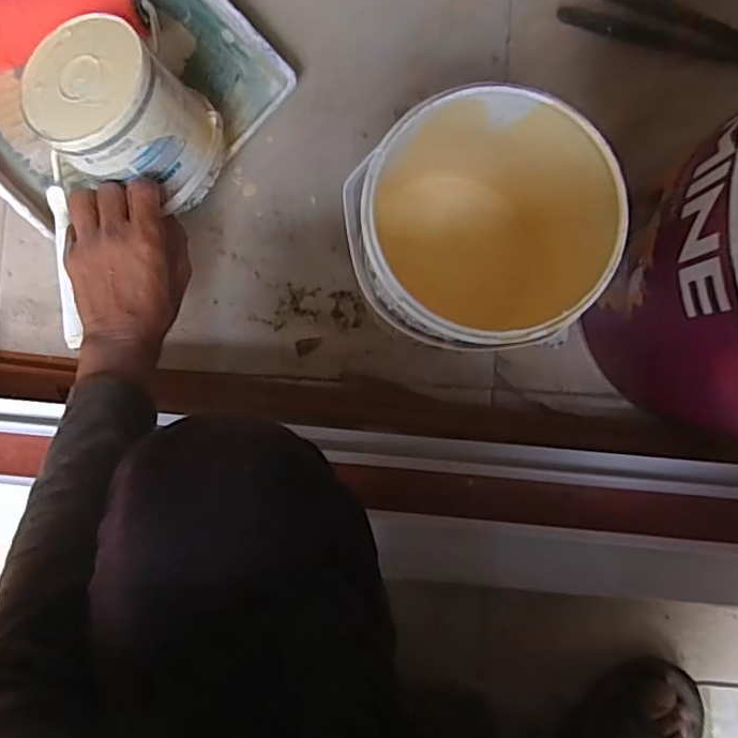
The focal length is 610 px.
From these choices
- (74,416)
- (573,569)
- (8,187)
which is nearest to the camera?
(74,416)

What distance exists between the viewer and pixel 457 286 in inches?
24.38

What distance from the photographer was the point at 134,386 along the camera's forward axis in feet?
1.436

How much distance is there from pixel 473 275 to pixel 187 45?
1.155ft

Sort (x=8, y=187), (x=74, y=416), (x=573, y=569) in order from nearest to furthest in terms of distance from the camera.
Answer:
(x=74, y=416), (x=8, y=187), (x=573, y=569)

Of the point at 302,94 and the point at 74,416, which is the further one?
the point at 302,94

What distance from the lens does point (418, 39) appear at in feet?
2.033

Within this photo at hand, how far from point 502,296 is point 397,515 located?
0.233 m

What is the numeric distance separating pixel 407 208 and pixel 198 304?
0.728ft

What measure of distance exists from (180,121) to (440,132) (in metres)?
0.221

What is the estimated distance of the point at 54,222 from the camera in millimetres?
524

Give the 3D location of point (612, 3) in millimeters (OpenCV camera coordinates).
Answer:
(236, -357, 609)

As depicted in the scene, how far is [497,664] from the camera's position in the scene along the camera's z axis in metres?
0.599

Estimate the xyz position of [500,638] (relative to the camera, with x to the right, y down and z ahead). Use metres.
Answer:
(0.124, 0.258, 0.603)

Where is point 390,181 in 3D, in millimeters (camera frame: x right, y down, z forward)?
(19, -177, 575)

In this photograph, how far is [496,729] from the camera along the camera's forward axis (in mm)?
583

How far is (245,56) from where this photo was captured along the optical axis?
57.9 cm

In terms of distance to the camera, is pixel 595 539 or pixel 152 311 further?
pixel 595 539

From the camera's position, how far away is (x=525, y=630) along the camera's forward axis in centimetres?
60.2

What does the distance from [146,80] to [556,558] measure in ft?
1.747

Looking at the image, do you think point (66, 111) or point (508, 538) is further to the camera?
point (508, 538)

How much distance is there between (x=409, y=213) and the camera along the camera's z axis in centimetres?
59.0

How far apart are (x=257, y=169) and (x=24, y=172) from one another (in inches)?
8.66
